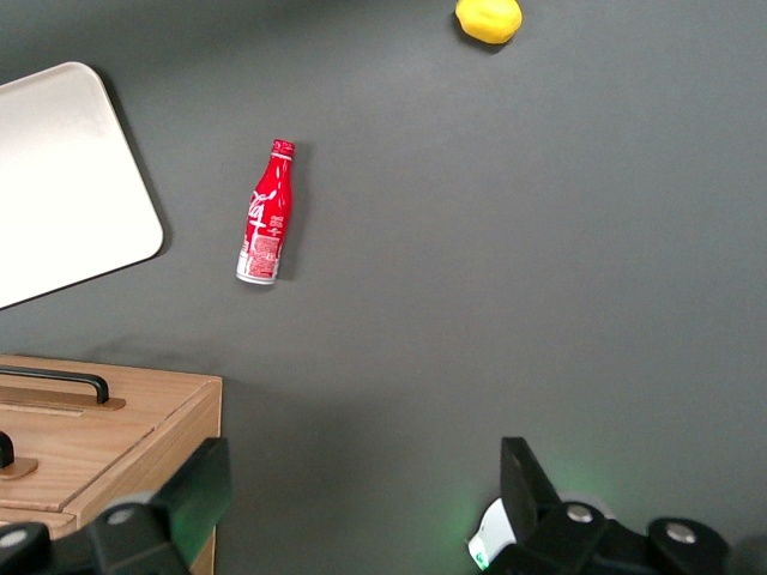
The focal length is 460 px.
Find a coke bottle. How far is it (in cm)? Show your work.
Pixel: (265, 213)
Opposite edges: (255, 282), (283, 140)
Apparent size = √((283 − 255)² + (282 − 140)²) = 145 px
Physical size ≈ 18.8 cm
Distance = focal length × physical size / apparent size = 460 × 18.8 / 145 = 59.6 cm
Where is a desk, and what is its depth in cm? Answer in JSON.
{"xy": [539, 262], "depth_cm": 64.3}
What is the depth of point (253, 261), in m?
0.600
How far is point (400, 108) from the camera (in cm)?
61.3
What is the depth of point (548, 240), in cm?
63.9
